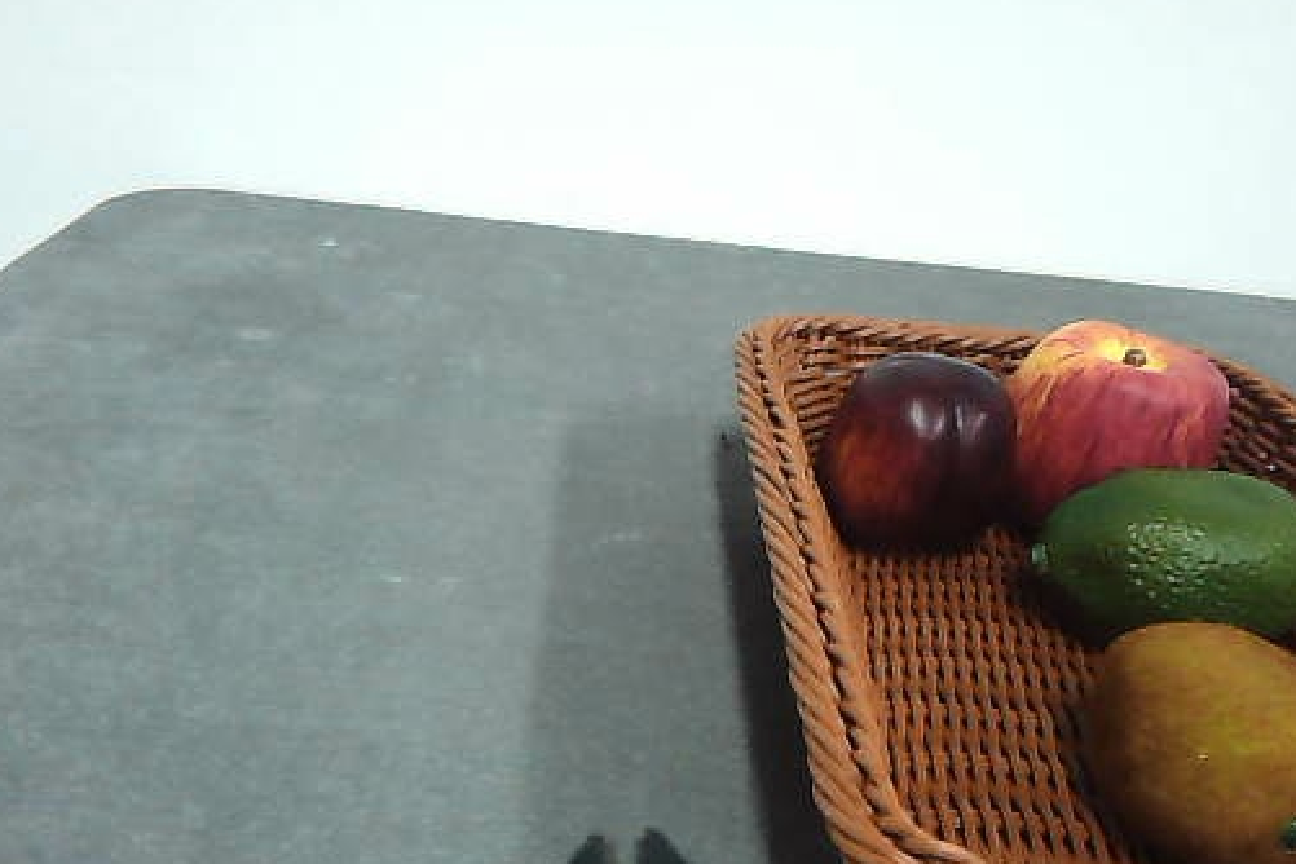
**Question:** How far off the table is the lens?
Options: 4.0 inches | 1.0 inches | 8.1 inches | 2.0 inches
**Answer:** 8.1 inches

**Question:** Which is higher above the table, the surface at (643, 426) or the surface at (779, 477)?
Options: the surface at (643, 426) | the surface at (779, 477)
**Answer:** the surface at (779, 477)

